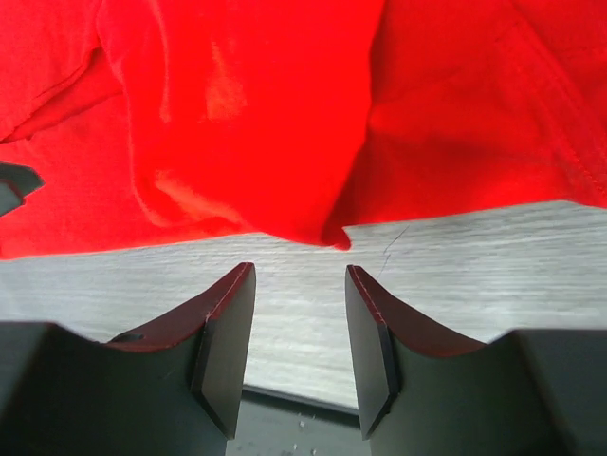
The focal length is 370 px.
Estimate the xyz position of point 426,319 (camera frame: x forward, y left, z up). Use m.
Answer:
(0.089, -0.029, -0.022)

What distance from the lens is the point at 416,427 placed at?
64mm

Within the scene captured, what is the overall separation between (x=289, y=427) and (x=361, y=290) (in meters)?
0.23

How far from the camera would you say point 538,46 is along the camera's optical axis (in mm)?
121

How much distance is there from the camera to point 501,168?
0.14 metres

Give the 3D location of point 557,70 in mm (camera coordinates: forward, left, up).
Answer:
(120, -82, 51)

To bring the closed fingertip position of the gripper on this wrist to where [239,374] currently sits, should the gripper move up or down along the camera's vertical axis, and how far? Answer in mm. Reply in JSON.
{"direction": "down", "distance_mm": 29}

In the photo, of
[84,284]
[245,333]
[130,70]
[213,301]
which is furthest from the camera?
[84,284]

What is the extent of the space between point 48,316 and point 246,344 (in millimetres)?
462

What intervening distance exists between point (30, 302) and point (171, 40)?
46.5 centimetres

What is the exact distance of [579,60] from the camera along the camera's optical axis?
4.72 inches

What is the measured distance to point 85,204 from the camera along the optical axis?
0.31 metres

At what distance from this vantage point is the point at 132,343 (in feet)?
0.22

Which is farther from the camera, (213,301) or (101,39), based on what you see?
(101,39)

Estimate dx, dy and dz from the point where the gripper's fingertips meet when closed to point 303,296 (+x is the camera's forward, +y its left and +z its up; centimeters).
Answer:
(8.2, -0.2, -2.5)

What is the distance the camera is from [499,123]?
0.14 m

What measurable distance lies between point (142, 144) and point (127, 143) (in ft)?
0.20

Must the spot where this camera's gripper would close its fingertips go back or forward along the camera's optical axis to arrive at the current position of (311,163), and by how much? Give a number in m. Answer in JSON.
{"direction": "forward", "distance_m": 0.024}

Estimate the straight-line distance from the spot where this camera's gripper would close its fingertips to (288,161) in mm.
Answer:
57

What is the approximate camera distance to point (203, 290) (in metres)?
0.28

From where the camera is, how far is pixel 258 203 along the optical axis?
181 millimetres

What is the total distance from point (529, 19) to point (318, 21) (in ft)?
0.25

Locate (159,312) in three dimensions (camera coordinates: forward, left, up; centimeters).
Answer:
(32.6, 12.8, -7.4)

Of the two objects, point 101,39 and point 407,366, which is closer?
point 407,366

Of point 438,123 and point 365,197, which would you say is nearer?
point 438,123

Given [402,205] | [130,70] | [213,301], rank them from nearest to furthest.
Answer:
[213,301]
[402,205]
[130,70]

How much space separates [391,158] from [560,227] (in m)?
0.07
